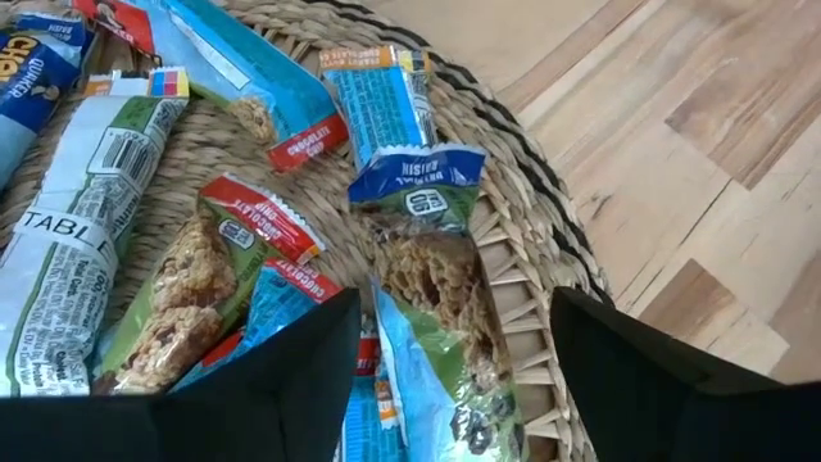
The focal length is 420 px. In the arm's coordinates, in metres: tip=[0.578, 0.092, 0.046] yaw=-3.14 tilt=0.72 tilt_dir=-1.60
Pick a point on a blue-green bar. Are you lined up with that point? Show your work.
Blue-green bar: pixel (429, 277)
Where the gripper would land, going straight down: (455, 302)
Offset right in the picture ≈ -0.008 m
Offset up in the picture ≈ 0.007 m
Picture right, in the arm's axes = (cos(yaw), sin(yaw)) = (cos(-3.14), sin(-3.14)) = (-1.000, -0.002)
Picture up, in the arm's axes = (-sin(yaw), cos(yaw)) = (0.002, -1.000)
Move = offset right * picture right + offset up * picture up = -0.008 * (-1.000, -0.002) + 0.007 * (0.002, -1.000) = (0.008, -0.007) m
Target = tip + move = (0.578, 0.092) + (0.008, -0.007) = (0.586, 0.085) m
Distance to move = sqrt(0.008^2 + (-0.007)^2) = 0.011 m
Lined up (within 0.02 m)? 0.011 < 0.02, so yes
